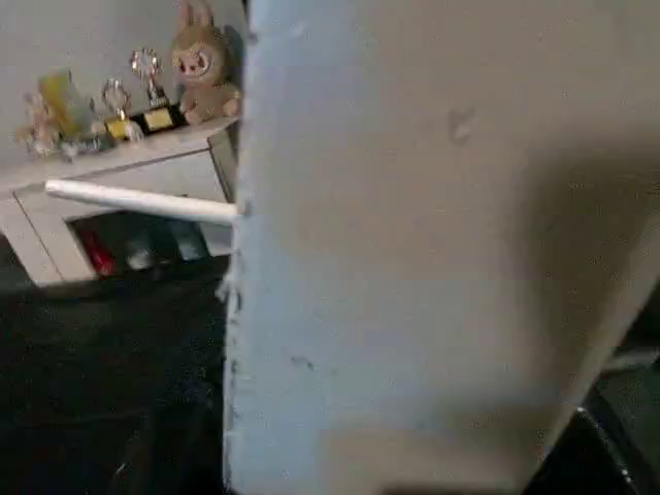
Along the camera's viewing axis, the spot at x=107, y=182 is 576 mm out.
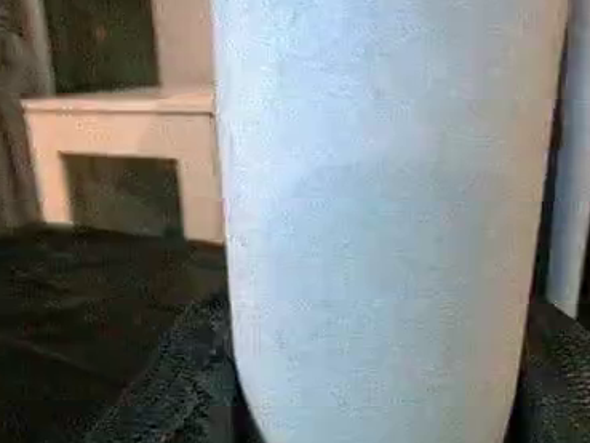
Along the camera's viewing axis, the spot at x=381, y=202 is 63 mm out.
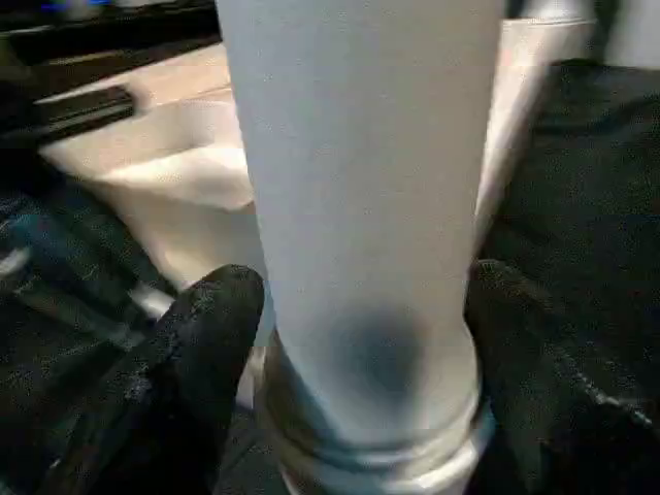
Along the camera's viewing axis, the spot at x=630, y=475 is 51 mm out.
